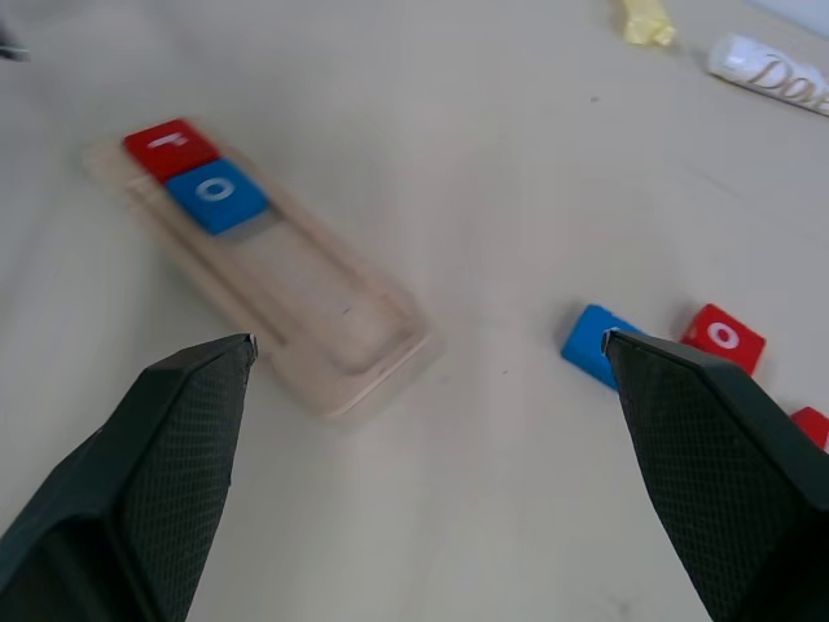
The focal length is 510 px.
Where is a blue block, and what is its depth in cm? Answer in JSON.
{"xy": [214, 193], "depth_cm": 23.4}
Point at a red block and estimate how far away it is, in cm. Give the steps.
Pixel: (715, 333)
Edge pixels: (693, 321), (761, 353)
Size in the image = sqrt((761 - 693)^2 + (353 - 321)^2) = 75 px
True size ≈ 3.3 cm
Depth = focal length * true size / size in the image = 510 * 3.3 / 75 = 22.4 cm
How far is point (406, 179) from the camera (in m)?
0.276
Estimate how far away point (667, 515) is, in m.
0.080
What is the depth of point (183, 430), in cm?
6.9
